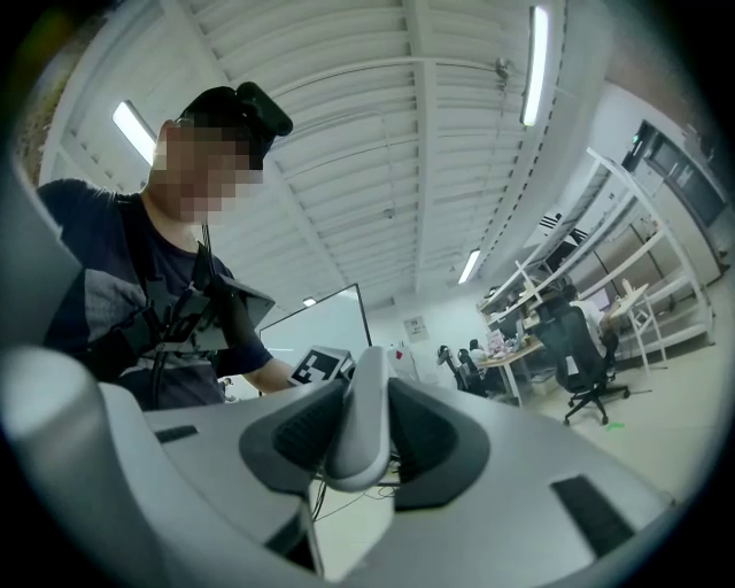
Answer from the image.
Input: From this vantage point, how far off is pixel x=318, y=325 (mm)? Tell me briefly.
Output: The range from the camera to pixel x=318, y=325 is 1285 mm.
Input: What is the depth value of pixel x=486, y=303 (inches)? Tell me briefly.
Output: Pixel x=486, y=303 sits 136.8 in from the camera.
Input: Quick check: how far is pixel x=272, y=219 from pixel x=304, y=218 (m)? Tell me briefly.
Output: The real-world distance between pixel x=272, y=219 and pixel x=304, y=218 is approximately 0.411 m.
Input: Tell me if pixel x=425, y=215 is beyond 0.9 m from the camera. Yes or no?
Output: yes
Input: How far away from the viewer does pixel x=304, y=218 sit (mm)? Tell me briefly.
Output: Relative to the camera, pixel x=304, y=218 sits at a depth of 1899 mm.
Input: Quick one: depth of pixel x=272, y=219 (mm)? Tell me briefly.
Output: The depth of pixel x=272, y=219 is 1871 mm.
